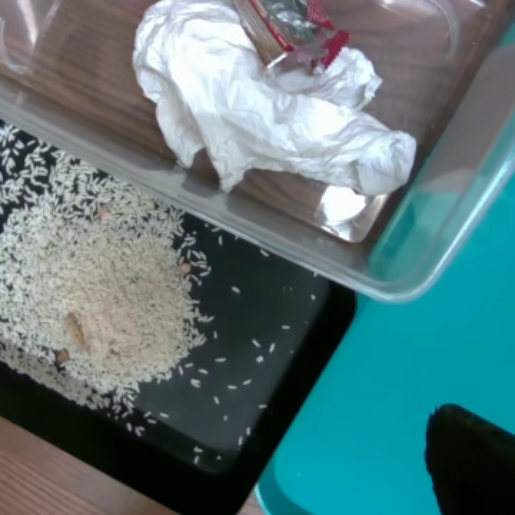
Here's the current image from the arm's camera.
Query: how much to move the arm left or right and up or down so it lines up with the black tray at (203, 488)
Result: left 3mm, down 212mm
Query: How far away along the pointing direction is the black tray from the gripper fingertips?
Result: 148mm
